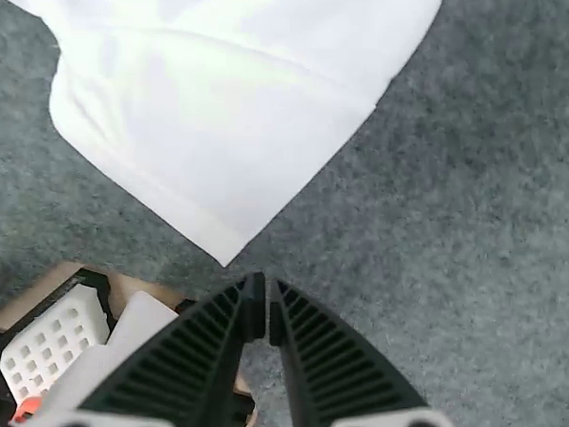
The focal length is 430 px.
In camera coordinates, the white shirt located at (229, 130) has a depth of 201mm.
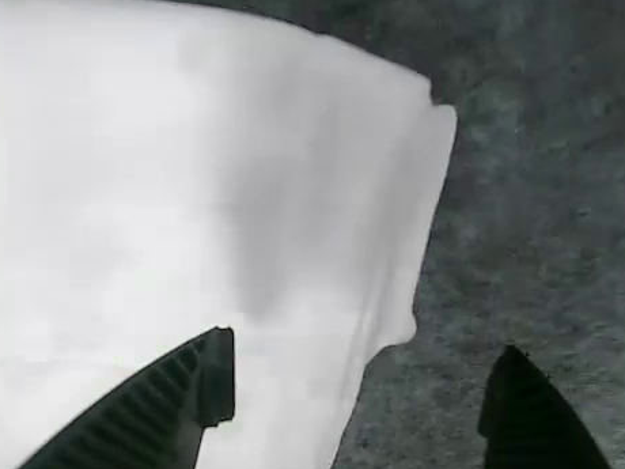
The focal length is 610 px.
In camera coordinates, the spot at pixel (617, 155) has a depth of 152mm.
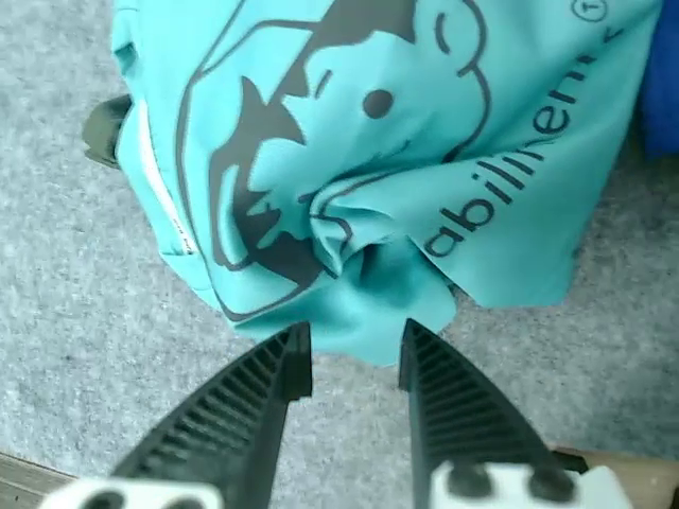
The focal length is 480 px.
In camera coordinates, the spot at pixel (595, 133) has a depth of 163mm.
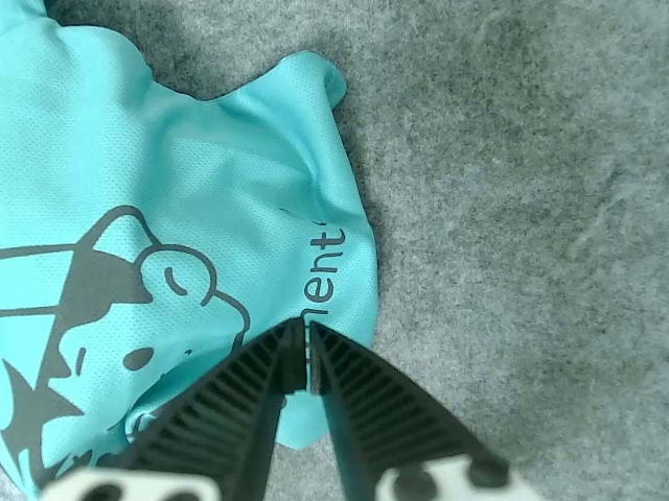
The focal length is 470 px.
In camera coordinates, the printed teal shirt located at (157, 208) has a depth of 162mm.
